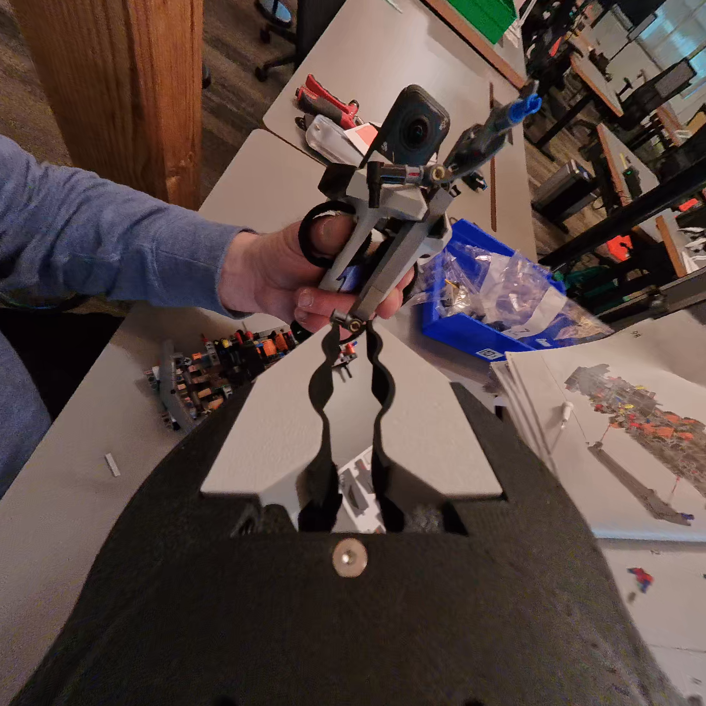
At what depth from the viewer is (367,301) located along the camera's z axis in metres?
0.143

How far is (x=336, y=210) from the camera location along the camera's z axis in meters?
0.179

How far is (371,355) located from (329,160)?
0.602 meters

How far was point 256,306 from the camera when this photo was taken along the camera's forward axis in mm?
266

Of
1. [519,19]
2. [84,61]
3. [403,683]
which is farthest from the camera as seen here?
[519,19]

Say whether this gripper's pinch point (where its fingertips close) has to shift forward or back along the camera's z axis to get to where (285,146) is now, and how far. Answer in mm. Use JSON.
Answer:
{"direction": "forward", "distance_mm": 393}

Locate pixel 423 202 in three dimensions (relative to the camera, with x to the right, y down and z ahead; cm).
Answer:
(2.8, -5.9, 11.7)

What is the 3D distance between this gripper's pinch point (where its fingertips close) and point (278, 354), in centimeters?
24.6

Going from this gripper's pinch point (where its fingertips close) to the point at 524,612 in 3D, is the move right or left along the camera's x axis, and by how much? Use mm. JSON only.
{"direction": "right", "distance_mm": 25}

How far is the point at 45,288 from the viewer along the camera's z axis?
0.924 feet

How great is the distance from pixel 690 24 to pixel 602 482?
756.5cm

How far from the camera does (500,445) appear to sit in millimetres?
74

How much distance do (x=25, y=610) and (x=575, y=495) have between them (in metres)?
0.471

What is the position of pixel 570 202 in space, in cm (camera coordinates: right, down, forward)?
(202.3, -140.6, 276.0)

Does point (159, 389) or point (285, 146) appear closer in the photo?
point (159, 389)

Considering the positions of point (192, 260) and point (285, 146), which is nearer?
point (192, 260)

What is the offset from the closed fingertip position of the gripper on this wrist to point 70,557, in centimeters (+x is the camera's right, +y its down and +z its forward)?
(-24.6, 19.3, 10.5)

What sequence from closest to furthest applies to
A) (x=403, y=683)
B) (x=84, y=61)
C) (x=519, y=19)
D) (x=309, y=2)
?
(x=403, y=683) → (x=84, y=61) → (x=309, y=2) → (x=519, y=19)

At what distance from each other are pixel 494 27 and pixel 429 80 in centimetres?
65.9

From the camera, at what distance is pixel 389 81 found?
2.690ft

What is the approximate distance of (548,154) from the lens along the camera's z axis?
11.546ft

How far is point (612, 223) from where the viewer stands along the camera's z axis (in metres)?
0.791

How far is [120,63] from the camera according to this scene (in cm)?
41.3

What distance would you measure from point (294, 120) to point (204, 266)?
0.502m

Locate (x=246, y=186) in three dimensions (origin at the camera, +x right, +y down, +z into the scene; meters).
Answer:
(-0.172, -0.268, 0.476)

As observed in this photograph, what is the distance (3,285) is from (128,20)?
14.68 inches

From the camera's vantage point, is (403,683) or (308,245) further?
(308,245)
